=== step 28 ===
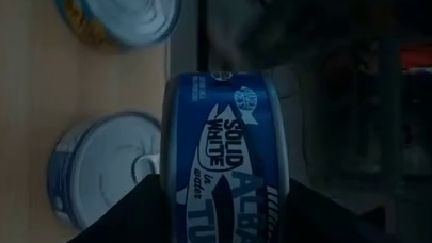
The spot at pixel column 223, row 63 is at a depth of 5.6 feet.
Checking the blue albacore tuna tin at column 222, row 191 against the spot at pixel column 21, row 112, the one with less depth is the blue albacore tuna tin at column 222, row 191.
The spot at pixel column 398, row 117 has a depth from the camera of 8.0 feet.
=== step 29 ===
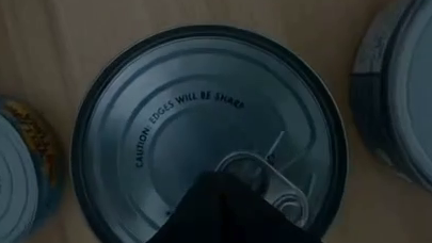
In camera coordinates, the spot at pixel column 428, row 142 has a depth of 0.4 feet.
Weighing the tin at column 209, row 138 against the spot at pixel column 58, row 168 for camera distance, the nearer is the tin at column 209, row 138.
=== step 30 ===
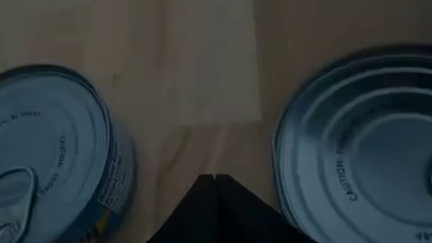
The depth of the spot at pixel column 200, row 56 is 0.6 feet.
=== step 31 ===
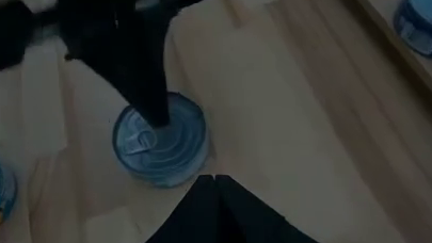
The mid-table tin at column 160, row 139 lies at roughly 1.0 feet from the camera.
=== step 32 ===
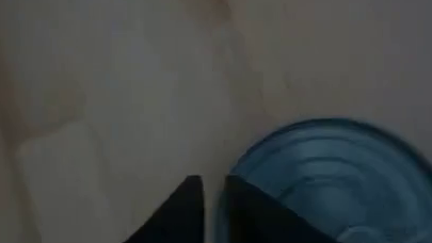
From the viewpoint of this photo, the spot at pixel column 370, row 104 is 0.5 feet away.
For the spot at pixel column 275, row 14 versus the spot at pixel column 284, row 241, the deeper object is the spot at pixel column 275, row 14.
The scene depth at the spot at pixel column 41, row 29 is 0.6 feet.
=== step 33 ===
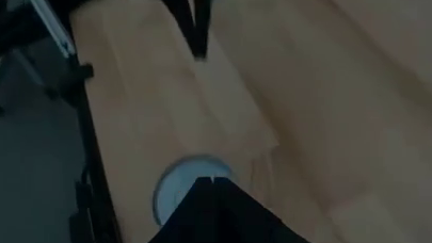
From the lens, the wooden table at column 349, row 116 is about 1.2 feet away.
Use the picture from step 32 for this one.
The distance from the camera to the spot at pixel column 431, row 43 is 0.5 feet.
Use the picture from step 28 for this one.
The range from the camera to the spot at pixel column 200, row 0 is 5.2 feet.
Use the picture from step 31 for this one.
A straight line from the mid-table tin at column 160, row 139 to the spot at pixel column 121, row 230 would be 0.3 feet long.
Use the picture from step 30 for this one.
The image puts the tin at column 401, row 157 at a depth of 0.5 feet.
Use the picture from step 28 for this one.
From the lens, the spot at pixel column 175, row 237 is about 0.3 feet away.
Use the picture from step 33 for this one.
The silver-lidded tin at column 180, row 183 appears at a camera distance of 1.1 feet.
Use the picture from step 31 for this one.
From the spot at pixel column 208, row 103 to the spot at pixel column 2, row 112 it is 0.8 feet.
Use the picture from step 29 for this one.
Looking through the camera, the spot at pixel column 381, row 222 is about 0.6 feet away.
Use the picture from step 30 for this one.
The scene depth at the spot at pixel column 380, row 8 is 0.6 feet.
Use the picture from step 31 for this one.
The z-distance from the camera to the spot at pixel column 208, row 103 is 1.2 feet.
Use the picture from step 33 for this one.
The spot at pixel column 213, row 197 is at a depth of 0.3 feet.
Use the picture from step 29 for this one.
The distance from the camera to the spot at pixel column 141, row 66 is 0.4 feet.
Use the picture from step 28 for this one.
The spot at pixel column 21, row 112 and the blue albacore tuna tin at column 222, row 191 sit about 0.5 feet from each other.
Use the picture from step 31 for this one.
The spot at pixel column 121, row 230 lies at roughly 1.0 feet from the camera.
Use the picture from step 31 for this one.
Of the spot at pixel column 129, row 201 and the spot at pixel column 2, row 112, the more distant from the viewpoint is the spot at pixel column 2, row 112.
